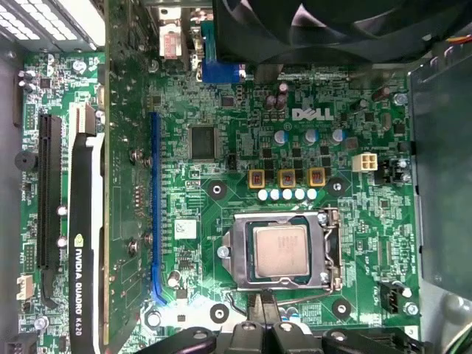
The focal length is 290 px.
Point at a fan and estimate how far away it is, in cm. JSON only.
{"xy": [324, 29], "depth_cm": 12.3}
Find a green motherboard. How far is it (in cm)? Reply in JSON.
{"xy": [222, 102], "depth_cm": 18.3}
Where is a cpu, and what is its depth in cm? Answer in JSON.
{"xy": [280, 249], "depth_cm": 17.4}
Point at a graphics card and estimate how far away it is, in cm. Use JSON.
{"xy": [84, 251], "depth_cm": 10.6}
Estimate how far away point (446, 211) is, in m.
0.169
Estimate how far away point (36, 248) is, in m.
0.165
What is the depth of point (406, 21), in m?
0.116
